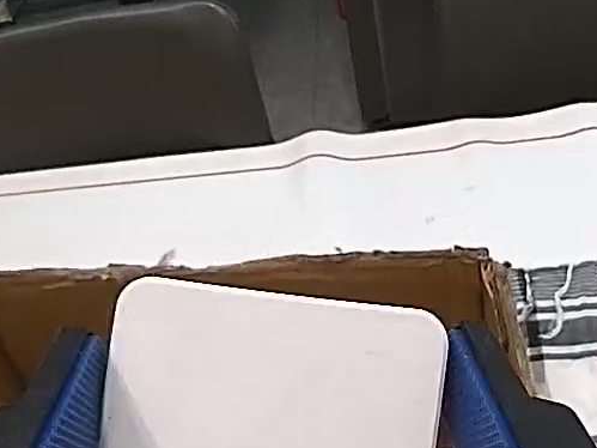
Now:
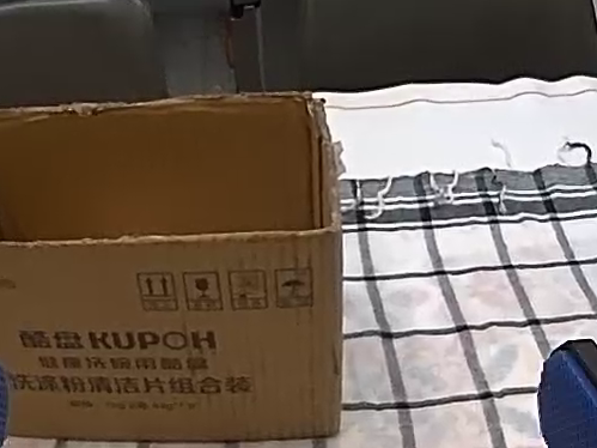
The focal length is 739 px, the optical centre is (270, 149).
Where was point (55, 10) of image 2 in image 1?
[126, 22]
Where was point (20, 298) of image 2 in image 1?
out of view
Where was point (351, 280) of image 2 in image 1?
out of view
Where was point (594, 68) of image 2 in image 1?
out of view
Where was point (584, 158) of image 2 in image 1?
out of view
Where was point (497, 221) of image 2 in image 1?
out of view
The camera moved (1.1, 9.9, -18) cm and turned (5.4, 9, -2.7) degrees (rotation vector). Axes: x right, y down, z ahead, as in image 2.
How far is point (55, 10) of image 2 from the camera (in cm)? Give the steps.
Match in image 1: (126, 22)
Lens distortion: too large to triangulate
Depth: about 79.4 cm
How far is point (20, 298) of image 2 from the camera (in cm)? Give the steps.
Match in image 1: out of view, so can't triangulate
Depth: about 34.4 cm
